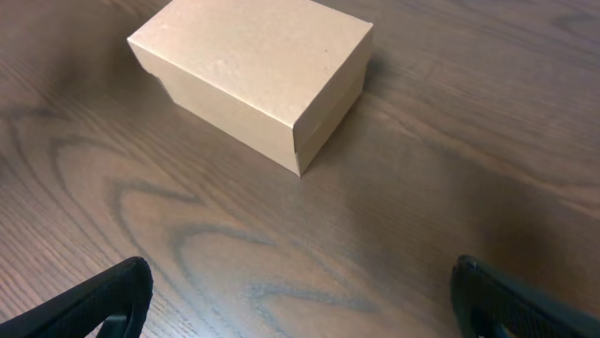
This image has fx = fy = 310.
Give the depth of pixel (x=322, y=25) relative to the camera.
I'd estimate 0.280 metres.
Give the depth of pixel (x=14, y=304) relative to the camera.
I'd estimate 0.293 metres.
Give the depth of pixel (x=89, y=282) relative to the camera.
I'd estimate 0.076 metres.
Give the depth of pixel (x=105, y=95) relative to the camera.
I'd estimate 0.398 metres.
